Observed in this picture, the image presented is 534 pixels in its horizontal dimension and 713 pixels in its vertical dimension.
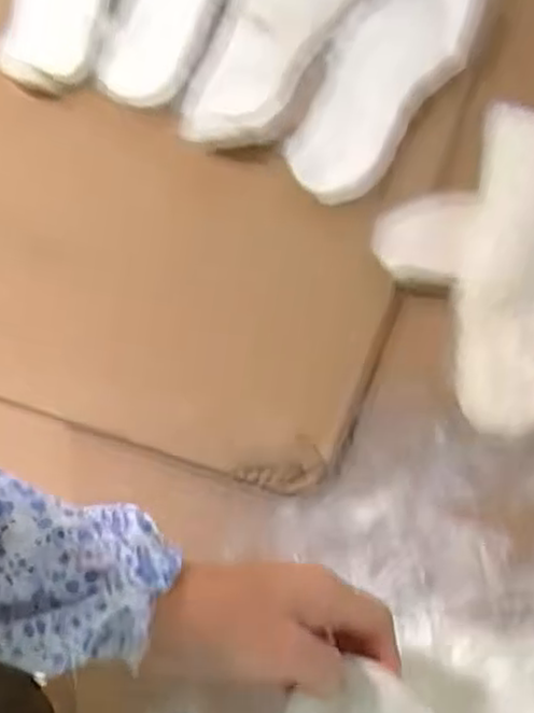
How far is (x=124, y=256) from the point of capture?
59.2cm

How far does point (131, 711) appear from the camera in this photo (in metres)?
0.38

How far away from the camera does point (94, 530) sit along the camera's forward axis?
0.31 metres

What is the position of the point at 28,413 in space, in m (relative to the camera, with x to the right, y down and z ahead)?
(-0.161, 0.041, 0.531)

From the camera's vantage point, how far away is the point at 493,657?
15.86 inches

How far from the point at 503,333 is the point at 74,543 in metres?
0.36

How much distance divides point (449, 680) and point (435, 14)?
534 mm

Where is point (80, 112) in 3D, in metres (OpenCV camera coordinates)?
(-0.147, -0.185, 0.667)

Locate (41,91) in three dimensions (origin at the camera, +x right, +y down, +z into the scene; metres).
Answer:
(-0.178, -0.203, 0.674)

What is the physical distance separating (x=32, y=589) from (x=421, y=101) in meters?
0.50

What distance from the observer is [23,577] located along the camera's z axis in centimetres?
29.6

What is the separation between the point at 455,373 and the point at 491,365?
25 mm

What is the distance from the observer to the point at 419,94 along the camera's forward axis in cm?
65.1

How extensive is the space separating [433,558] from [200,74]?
1.379ft

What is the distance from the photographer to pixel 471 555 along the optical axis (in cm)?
47.0

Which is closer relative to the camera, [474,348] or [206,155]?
[474,348]

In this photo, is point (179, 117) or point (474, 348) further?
point (179, 117)

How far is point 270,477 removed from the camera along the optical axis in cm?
49.8

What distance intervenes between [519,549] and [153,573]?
27.1 cm

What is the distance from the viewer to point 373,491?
0.50m
